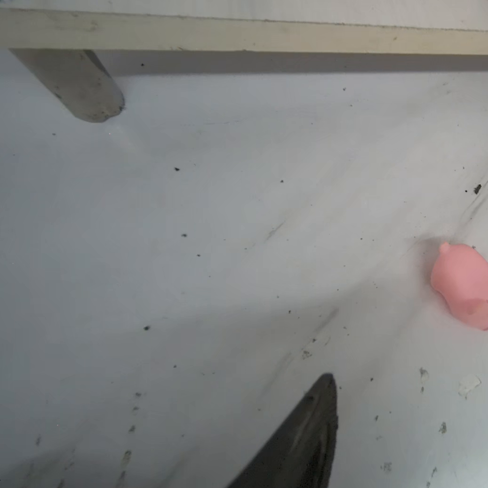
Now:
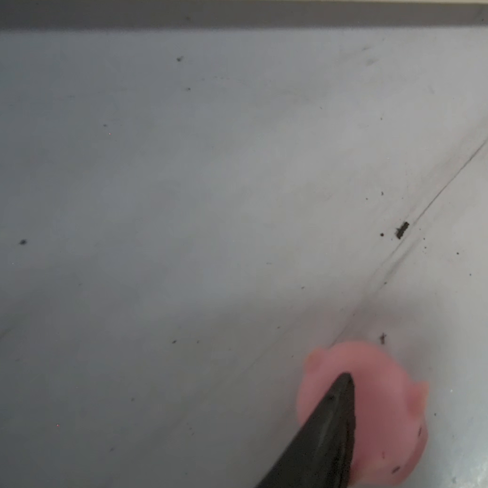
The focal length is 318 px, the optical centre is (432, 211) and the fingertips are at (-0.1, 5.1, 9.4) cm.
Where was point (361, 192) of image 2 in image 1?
[451, 166]
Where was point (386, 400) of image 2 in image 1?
[485, 275]
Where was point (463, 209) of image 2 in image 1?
out of view
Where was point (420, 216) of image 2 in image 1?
[487, 182]
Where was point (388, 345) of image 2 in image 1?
[477, 251]
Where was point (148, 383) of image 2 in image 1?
[350, 258]
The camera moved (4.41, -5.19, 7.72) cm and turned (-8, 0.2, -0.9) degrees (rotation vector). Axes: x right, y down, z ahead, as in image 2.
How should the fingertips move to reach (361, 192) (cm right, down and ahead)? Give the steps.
In image 1: (451, 166)
Lens distortion: small
Corrected for the turn = (451, 166) rotated by (8, -0.2, 0.9) degrees = (452, 120)
Parallax in x = 452 - 361 = 91 px
Pixels from centre = 452 - 432 = 20 px
Depth = (focal length * move right - pixels from centre * move ahead) / parallax = (318 * 4.41 - 20 * 7.72) / 91 = (1402.38 - 154.4) / 91 = 1247.98 / 91 = 13.7 cm
Right of the camera = (x - centre x) * depth / focal length = (361 - 432) * 13.7 / 318 = -3.1 cm
Down from the camera = (y - centre y) * depth / focal length = (192 - 211) * 13.7 / 318 = -0.8 cm
From the fingertips = (right, down, depth) - fingertips = (-3.1, -0.8, 13.7) - (-0.1, 5.1, 9.4) = (-3.0, -5.9, 4.3) cm
Between the fingers? no
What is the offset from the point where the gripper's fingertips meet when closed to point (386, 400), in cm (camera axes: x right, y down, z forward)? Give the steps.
In image 1: (485, 275)
Lens distortion: small
Corrected for the turn = (485, 275) rotated by (8, -0.2, 0.9) degrees = (482, 231)
Parallax in y = 231 - 400 = -169 px
Pixels from centre = 231 - 211 = 20 px
Depth = (focal length * move down - pixels from centre * move ahead) / parallax = (318 * (-5.19) - 20 * 7.72) / (-169) = (-1650.42 - 154.4) / (-169) = -1804.82 / (-169) = 10.7 cm
Right of the camera: about -1.5 cm
Down from the camera: about 6.0 cm
From the fingertips = (right, down, depth) - fingertips = (-1.5, 6.0, 10.7) - (-0.1, 5.1, 9.4) = (-1.4, 0.9, 1.3) cm
Between the fingers? maybe
